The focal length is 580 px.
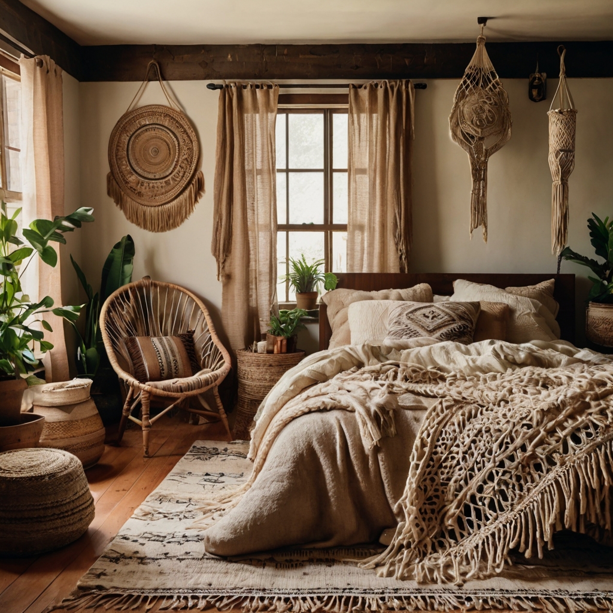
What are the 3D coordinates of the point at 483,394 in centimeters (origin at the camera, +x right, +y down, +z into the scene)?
(64, 32, 209)

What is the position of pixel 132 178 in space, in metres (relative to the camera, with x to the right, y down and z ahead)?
(-1.23, -0.90, 4.10)

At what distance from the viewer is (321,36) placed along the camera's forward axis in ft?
12.7

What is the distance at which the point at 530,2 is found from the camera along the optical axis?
330cm

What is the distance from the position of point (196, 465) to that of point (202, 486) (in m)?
0.34

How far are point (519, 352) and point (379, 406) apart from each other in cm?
83

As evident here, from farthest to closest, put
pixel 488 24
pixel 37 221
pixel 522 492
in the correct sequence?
pixel 488 24 → pixel 37 221 → pixel 522 492

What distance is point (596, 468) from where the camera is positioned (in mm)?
1817

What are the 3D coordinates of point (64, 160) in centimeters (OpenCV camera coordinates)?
(-161, -97, 387)

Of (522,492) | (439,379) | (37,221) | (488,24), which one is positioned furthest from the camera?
(488,24)

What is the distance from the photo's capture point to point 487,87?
3629 mm

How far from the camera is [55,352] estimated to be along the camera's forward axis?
341 cm

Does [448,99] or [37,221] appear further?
[448,99]

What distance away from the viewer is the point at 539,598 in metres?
1.74

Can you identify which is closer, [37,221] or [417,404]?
[417,404]

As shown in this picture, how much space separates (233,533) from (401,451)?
63 cm

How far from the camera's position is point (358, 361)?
261 centimetres

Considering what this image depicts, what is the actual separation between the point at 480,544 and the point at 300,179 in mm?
2879

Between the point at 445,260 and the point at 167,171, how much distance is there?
2.05 meters

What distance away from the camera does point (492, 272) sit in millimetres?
4074

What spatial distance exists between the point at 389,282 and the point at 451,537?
6.98 ft

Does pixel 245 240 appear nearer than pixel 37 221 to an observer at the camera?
No

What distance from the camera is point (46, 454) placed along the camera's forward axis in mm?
2219
